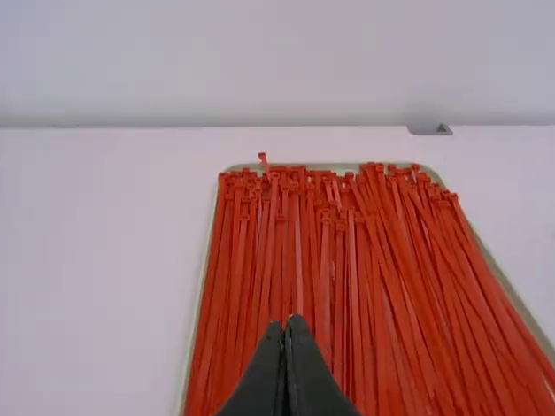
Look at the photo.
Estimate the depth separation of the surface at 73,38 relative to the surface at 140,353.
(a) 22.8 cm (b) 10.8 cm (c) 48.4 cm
(a) 22.8 cm
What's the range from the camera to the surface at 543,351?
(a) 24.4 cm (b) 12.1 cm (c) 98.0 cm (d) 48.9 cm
(a) 24.4 cm
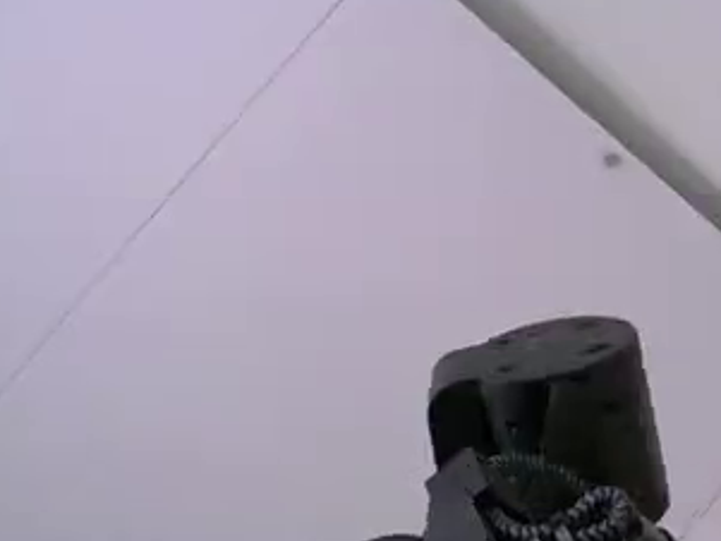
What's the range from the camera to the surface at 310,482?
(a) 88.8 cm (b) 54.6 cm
(a) 88.8 cm
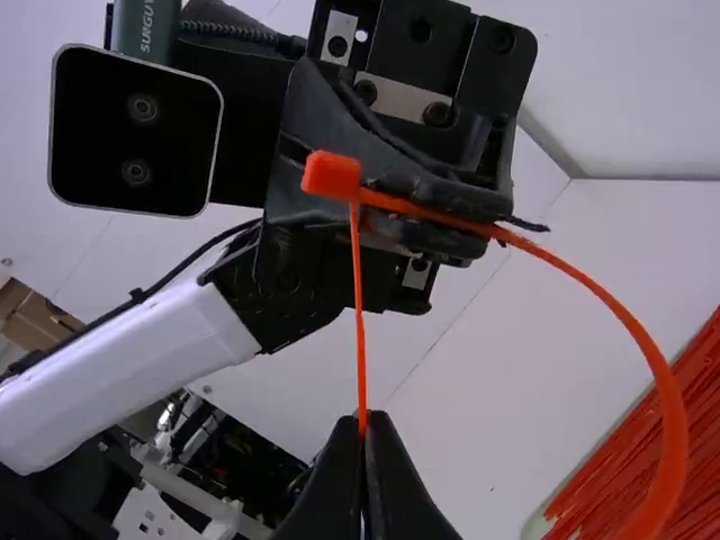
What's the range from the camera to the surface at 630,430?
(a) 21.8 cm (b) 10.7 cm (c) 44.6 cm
(c) 44.6 cm
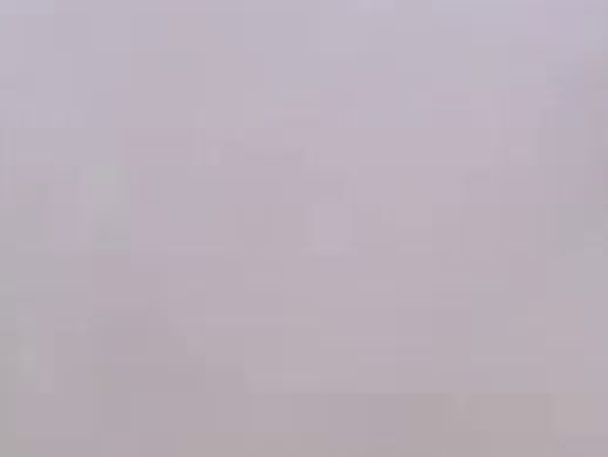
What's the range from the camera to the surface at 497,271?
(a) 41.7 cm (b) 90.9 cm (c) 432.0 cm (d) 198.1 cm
(b) 90.9 cm
